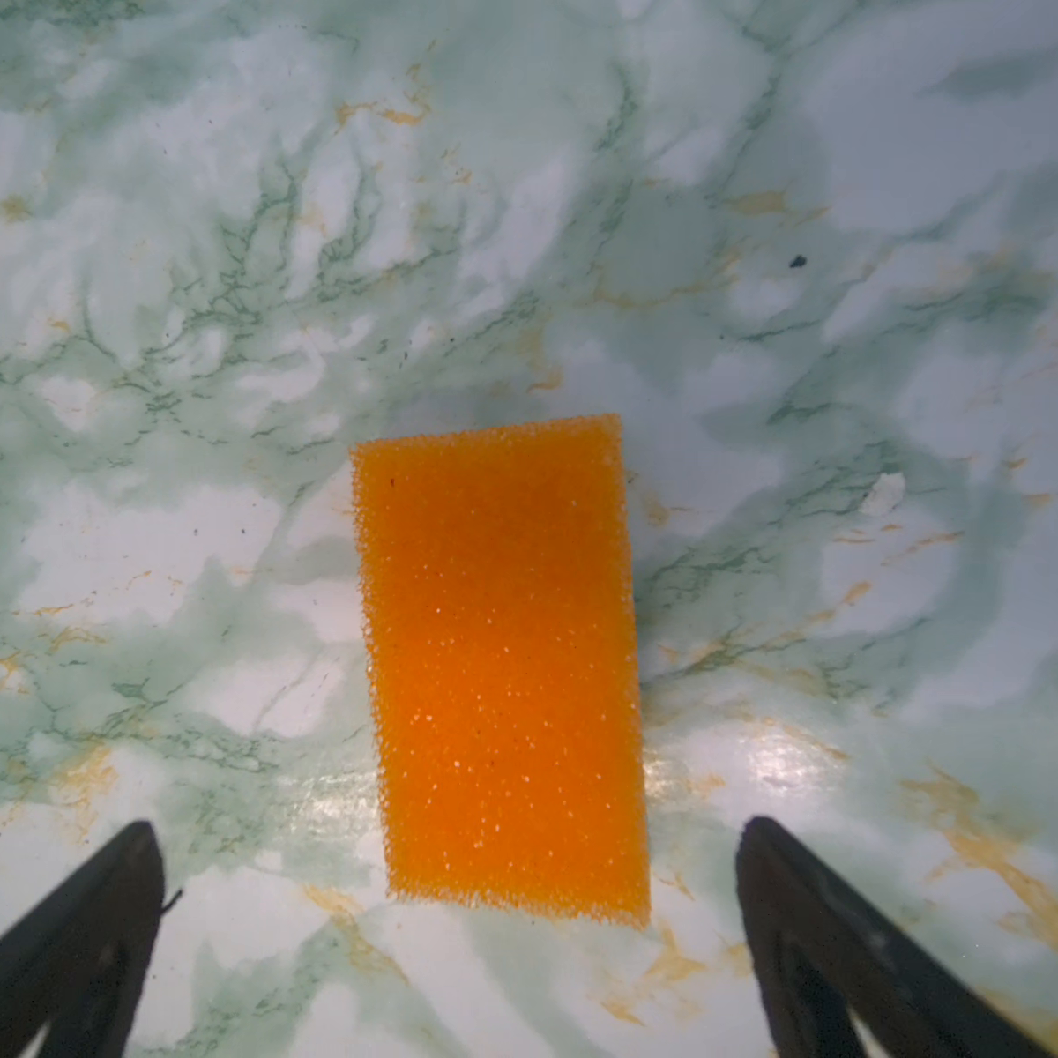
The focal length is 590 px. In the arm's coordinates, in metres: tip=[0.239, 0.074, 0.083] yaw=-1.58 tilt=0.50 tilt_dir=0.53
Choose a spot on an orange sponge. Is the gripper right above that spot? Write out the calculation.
Orange sponge: pixel (502, 669)
Where the gripper would land: (500, 720)
Offset right in the image ~ 0.001 m
Offset up in the image ~ 0.012 m
Image right, in the arm's axes = (cos(yaw), sin(yaw)) = (cos(-1.58), sin(-1.58)) = (-0.009, -1.000)
Image up, in the arm's axes = (-sin(yaw), cos(yaw)) = (1.000, -0.009)
Move = offset right * image right + offset up * image up = 0.001 * (-0.009, -1.000) + 0.012 * (1.000, -0.009) = (0.012, -0.001) m
Goal = tip + move = (0.239, 0.074) + (0.012, -0.001) = (0.251, 0.073) m
Distance to move = sqrt(0.012**2 + (-0.001)**2) = 0.012 m
Lined up (within 0.02 m)? 0.012 < 0.02, so yes
